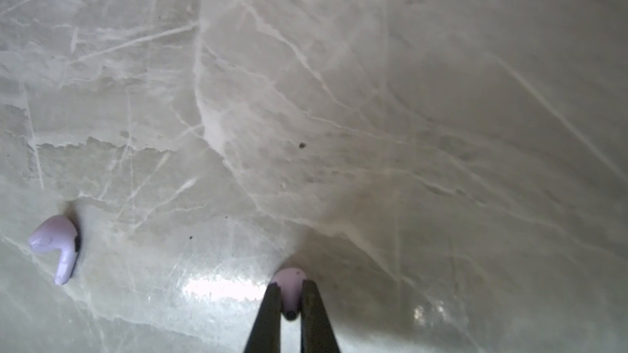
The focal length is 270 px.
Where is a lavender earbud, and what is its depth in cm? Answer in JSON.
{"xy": [55, 234], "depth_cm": 12.1}
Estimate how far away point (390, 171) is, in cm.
9.9
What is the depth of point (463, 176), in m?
0.09
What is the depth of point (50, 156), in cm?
13.2
